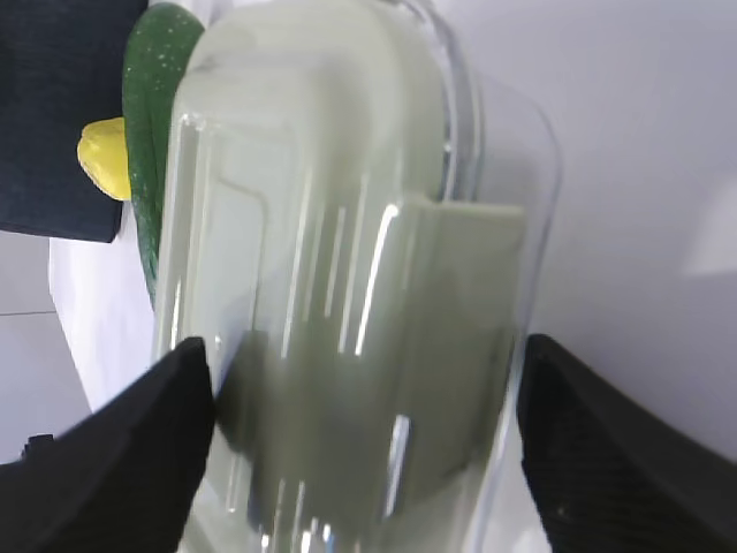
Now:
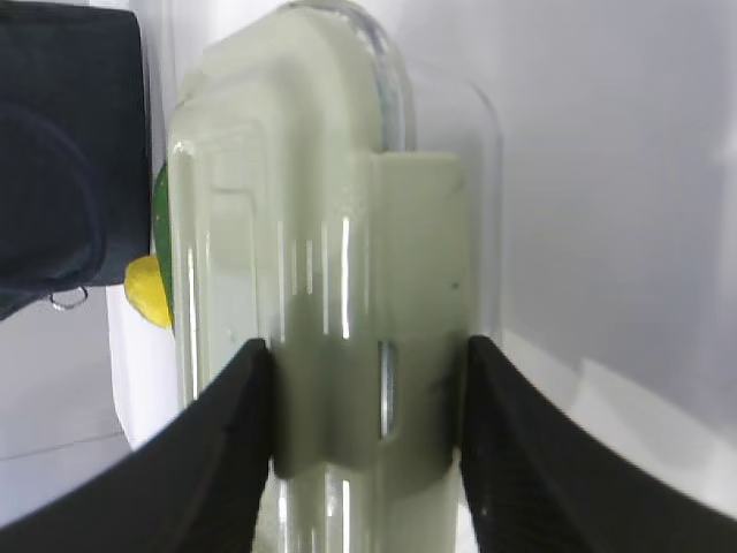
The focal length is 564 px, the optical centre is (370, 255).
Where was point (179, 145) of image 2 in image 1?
moved
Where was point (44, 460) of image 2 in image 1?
out of view
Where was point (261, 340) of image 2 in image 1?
moved
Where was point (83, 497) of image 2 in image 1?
on the gripper
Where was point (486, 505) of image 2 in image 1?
on the gripper
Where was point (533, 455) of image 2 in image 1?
on the gripper
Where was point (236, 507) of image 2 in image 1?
on the gripper
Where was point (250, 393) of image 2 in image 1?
on the gripper
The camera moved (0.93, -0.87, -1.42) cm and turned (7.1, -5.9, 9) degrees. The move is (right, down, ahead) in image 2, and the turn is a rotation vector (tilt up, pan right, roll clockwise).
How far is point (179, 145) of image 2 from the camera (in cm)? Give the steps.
Match in image 1: it moved, so can't triangulate
Depth ≈ 15.4 cm
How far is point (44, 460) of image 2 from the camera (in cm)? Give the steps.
Match in image 1: out of view, so can't triangulate
Depth ≈ 116.2 cm
